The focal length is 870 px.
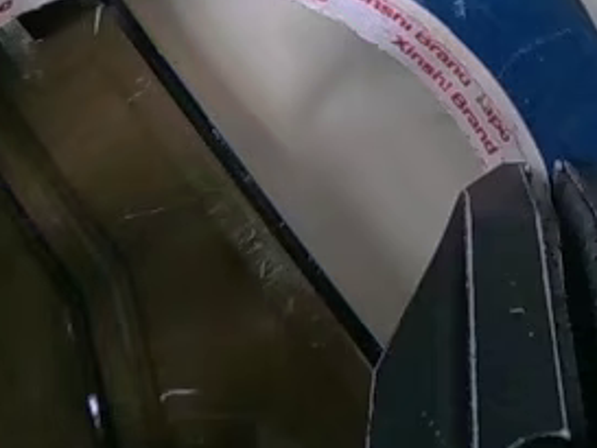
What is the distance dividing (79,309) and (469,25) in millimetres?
64

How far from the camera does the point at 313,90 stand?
0.132 m

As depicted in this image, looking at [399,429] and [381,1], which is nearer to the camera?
[399,429]

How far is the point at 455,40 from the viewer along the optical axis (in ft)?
0.362

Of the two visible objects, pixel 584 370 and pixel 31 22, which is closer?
pixel 584 370

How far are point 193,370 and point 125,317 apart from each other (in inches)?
0.46

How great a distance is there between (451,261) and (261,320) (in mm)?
52

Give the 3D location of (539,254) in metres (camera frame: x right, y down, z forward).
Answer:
(0.021, 0.003, 0.073)

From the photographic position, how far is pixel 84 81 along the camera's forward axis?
0.415 feet

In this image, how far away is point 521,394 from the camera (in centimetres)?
6.1

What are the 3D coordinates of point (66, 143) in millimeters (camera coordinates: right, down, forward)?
(-32, -12, 128)

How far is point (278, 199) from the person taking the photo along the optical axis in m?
0.128

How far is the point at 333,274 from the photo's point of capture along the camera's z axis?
126mm

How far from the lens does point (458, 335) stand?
0.067m

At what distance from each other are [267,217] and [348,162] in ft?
0.048

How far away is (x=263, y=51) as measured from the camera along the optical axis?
0.132m

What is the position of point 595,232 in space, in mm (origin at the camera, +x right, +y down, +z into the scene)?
(26, 1, 74)

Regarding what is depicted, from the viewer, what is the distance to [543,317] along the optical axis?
0.218 ft

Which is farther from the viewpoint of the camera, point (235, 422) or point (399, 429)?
point (235, 422)

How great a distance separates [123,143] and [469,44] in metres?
0.051
